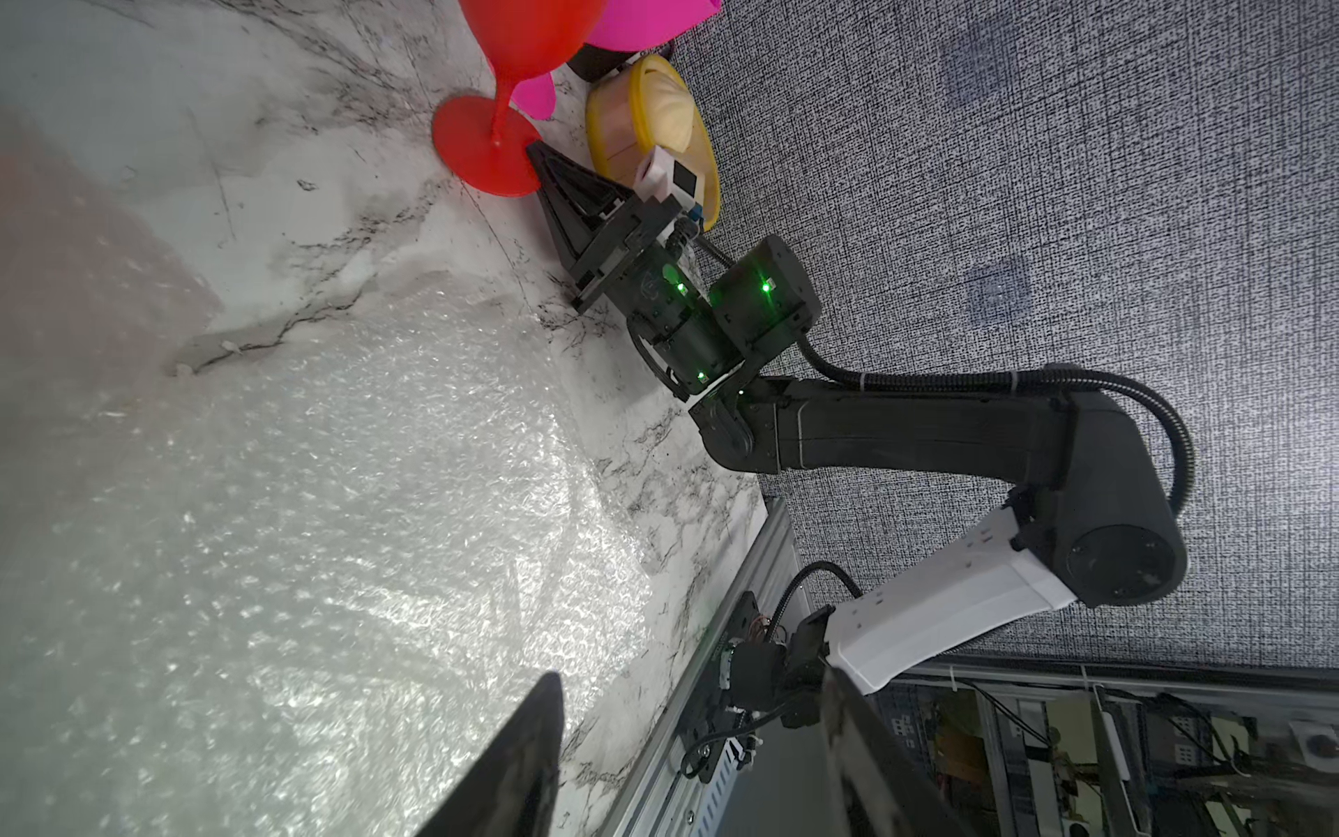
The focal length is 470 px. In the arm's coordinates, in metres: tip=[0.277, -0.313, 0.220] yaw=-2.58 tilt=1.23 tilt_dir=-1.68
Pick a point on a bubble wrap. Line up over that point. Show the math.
Bubble wrap: pixel (337, 542)
Where the gripper would land: (261, 657)
Offset right in the image: about 0.017 m
Offset up in the image: about 0.045 m
Image right, in the arm's axes = (cos(yaw), sin(yaw)) = (cos(-2.58), sin(-2.58)) = (-0.846, -0.533)
Image up, in the arm's axes = (-sin(yaw), cos(yaw)) = (0.533, -0.846)
Move = offset right * image right + offset up * image up = 0.017 * (-0.846, -0.533) + 0.045 * (0.533, -0.846) = (0.010, -0.047) m
Target = tip + move = (0.277, -0.313) + (0.010, -0.047) = (0.287, -0.360) m
Distance to move = sqrt(0.010^2 + (-0.047)^2) = 0.048 m
Lined up before moving (within 0.02 m)? 0.048 >= 0.02, so no
